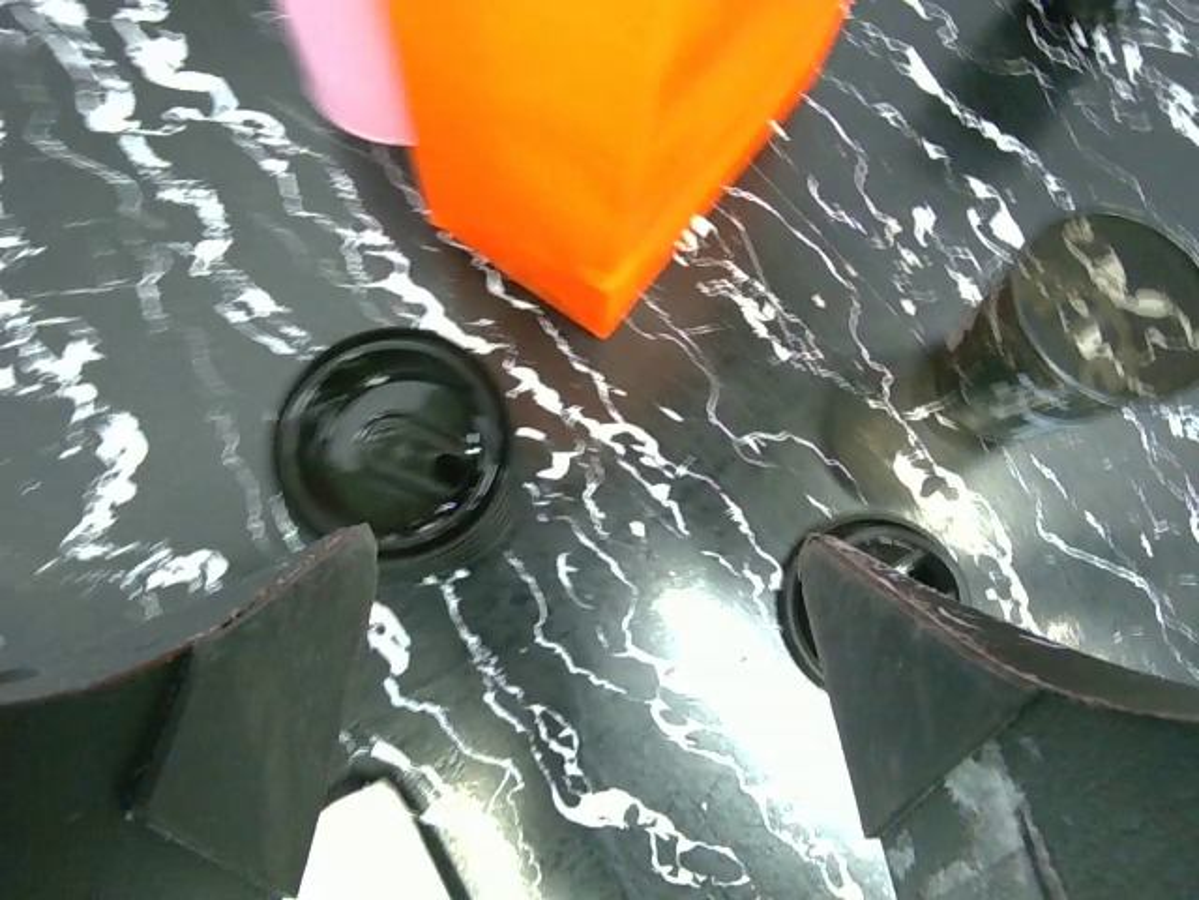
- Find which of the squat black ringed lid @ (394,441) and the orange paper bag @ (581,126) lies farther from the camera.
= squat black ringed lid
